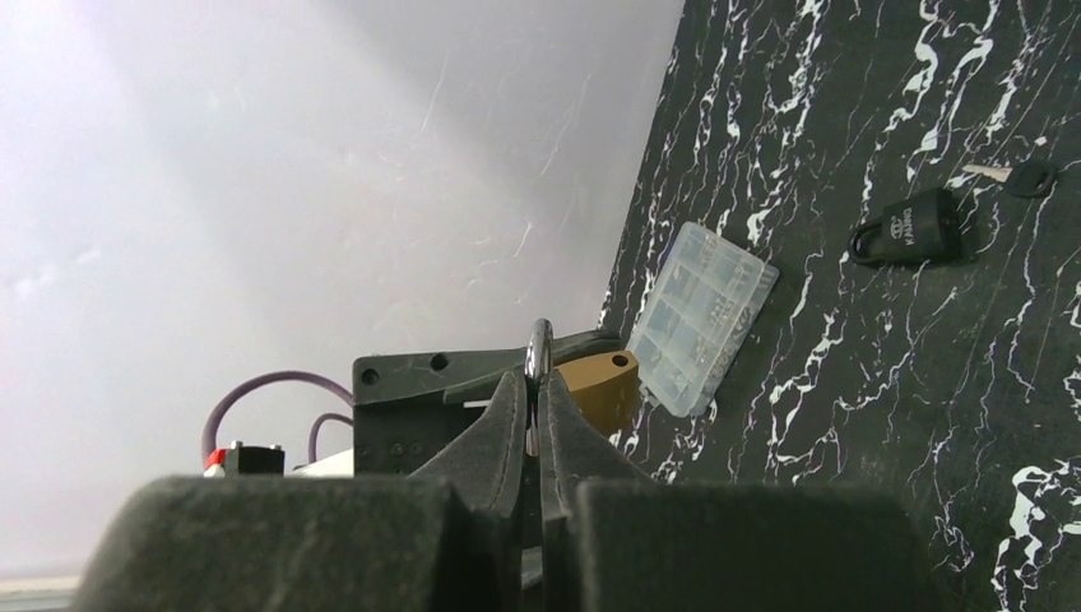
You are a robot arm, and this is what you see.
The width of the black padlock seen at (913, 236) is five centimetres.
